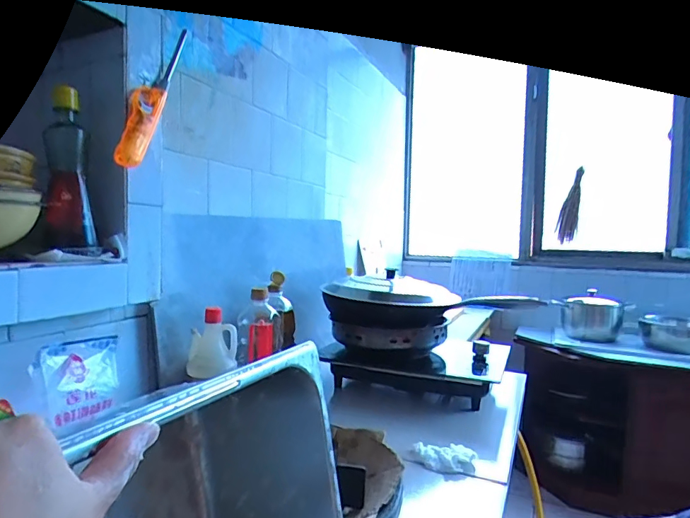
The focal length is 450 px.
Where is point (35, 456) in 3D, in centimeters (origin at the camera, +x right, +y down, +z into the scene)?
(-12.1, 7.7, 17.5)

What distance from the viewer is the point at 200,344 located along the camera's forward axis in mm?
805

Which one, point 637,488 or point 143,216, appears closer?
point 143,216

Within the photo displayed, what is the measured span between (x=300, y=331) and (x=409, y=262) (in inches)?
47.35

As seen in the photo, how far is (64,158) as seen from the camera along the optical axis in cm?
61.3

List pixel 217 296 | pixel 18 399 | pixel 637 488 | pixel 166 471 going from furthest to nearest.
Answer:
pixel 637 488, pixel 217 296, pixel 18 399, pixel 166 471

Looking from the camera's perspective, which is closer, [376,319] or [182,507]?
[182,507]

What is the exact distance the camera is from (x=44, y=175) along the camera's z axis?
60.7 centimetres

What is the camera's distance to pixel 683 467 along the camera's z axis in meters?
1.599

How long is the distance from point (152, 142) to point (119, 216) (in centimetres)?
12.8

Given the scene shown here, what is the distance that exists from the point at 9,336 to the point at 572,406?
183.8cm

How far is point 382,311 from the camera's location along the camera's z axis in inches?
37.79

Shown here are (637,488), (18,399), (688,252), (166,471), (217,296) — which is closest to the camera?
(166,471)

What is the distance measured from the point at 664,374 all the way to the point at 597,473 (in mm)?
498

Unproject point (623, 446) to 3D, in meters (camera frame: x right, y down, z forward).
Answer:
(1.062, 0.716, 1.703)

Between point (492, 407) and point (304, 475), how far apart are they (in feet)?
2.863

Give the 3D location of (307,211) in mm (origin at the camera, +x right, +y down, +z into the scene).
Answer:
(-109, -137, 1284)

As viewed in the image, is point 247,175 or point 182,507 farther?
point 247,175

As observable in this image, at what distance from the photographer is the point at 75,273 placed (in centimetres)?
59.6

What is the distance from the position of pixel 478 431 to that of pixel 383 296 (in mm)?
525

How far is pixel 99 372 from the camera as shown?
2.101 feet

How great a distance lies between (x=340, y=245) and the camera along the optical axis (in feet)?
4.669

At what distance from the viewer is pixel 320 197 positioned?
1385mm
